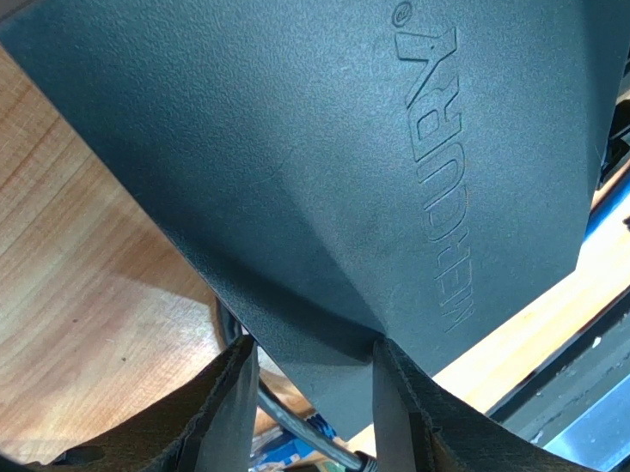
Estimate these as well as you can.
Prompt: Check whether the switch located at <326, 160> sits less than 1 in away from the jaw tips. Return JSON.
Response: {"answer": false}

